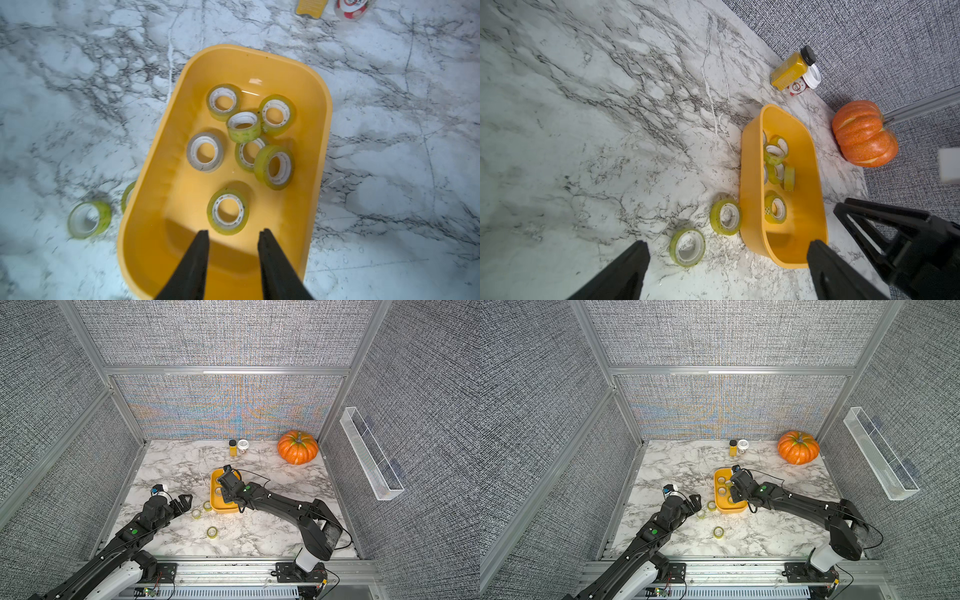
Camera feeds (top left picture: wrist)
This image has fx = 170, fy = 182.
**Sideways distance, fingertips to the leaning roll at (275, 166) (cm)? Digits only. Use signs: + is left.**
-5.2

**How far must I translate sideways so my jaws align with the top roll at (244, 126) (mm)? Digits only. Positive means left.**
-11

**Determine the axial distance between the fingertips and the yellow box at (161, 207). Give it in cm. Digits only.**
8.9

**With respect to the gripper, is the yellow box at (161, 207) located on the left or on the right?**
left

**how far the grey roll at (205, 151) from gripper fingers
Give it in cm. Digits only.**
14.5

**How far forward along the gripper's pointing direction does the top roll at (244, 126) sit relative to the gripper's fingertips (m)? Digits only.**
0.146

